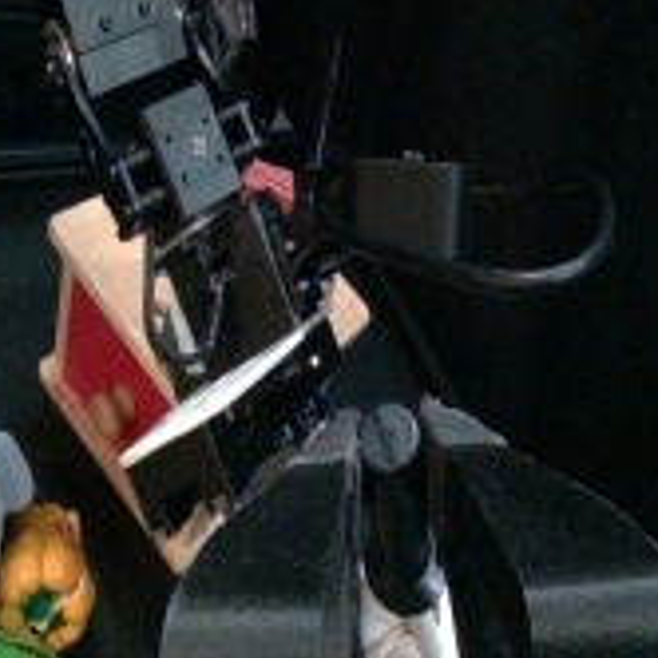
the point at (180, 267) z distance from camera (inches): 10.9
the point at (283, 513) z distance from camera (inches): 3.6
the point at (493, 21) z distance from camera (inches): 18.7
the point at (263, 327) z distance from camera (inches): 10.5
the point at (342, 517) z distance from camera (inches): 3.6
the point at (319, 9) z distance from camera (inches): 23.4
